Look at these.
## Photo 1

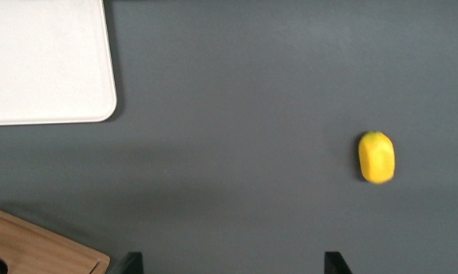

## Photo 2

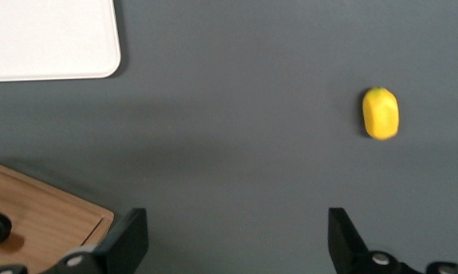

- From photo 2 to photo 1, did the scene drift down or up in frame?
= down
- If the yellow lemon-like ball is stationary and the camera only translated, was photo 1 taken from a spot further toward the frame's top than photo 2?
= yes
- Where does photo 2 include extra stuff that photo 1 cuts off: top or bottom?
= bottom
